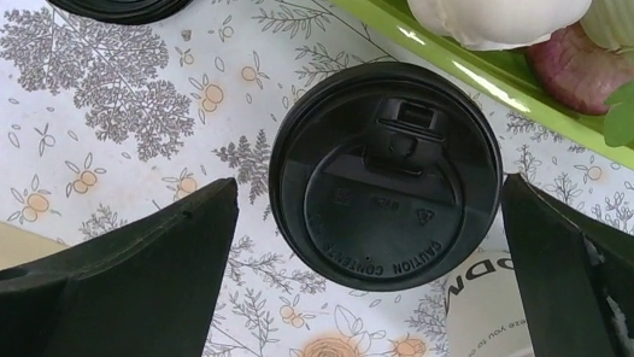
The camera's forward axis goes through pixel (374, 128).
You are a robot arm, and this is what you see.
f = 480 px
Query: camera frame (x right, y down, z forward): where is the lid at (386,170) relative to the fingertip point, in centimetres?
Result: 0.6, -0.4, 2.2
